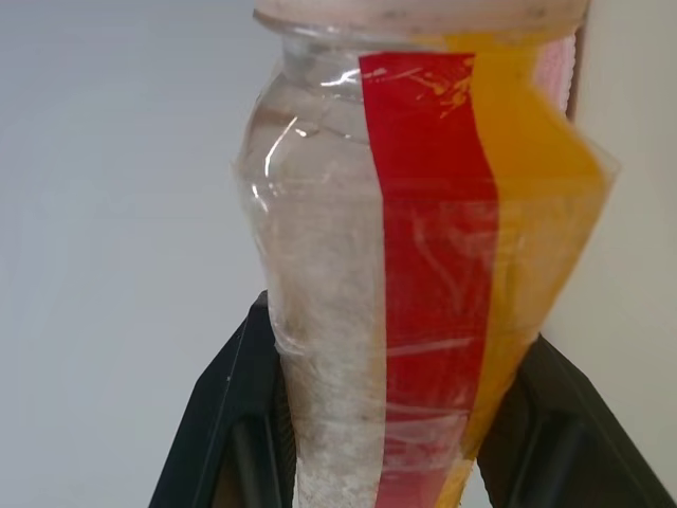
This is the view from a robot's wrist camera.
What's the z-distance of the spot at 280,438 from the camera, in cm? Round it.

approx. 7 centimeters

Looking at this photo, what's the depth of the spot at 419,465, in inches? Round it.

approx. 3 inches

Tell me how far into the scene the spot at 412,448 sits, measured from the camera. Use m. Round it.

approx. 0.07 meters

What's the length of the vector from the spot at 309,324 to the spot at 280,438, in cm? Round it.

approx. 2 centimeters

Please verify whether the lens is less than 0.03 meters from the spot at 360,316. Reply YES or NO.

NO

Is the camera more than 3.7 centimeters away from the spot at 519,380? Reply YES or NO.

YES

